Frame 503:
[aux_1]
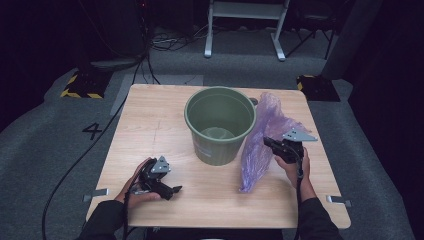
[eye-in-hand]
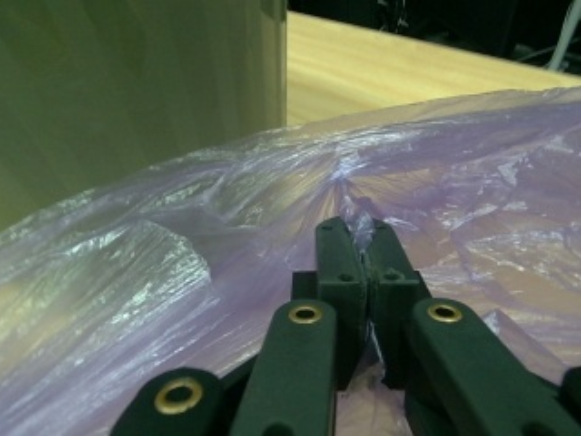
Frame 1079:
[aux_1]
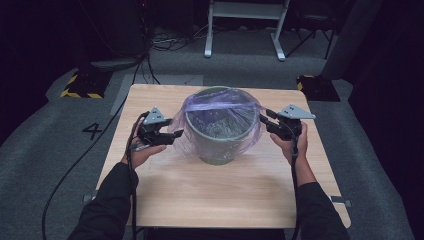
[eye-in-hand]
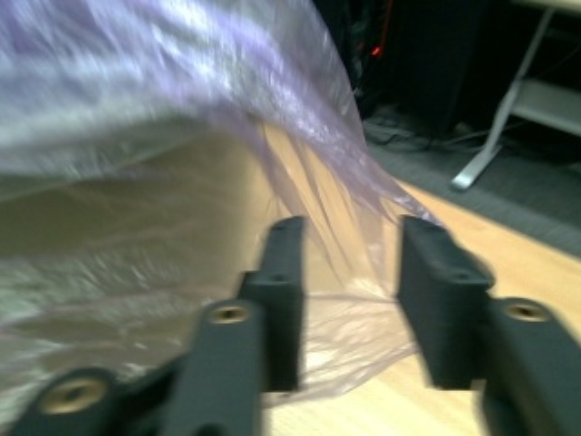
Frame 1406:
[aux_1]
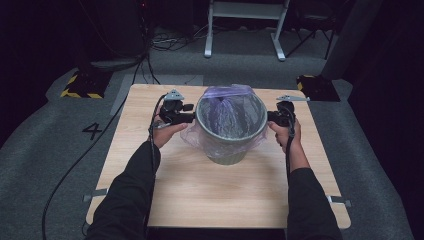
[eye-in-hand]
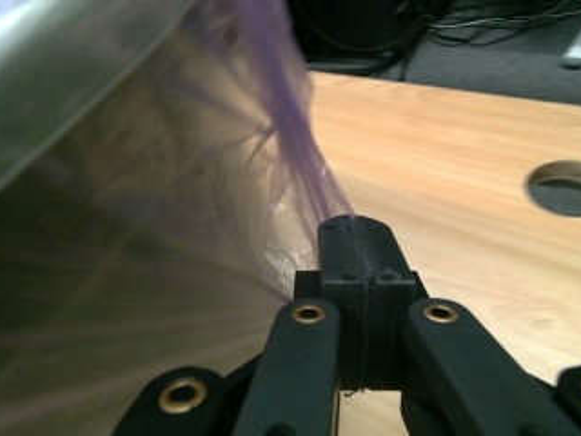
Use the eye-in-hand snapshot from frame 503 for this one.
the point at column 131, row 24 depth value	5.4 inches
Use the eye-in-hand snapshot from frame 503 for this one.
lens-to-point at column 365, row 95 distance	12.9 inches
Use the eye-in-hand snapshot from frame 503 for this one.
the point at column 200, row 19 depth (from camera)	5.8 inches
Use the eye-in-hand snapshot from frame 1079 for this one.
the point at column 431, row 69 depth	63.7 inches
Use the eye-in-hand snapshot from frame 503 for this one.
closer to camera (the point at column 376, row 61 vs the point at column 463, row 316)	the point at column 463, row 316
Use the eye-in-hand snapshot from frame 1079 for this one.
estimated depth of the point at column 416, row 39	65.6 inches
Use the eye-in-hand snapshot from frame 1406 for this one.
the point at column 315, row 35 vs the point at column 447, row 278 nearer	the point at column 447, row 278
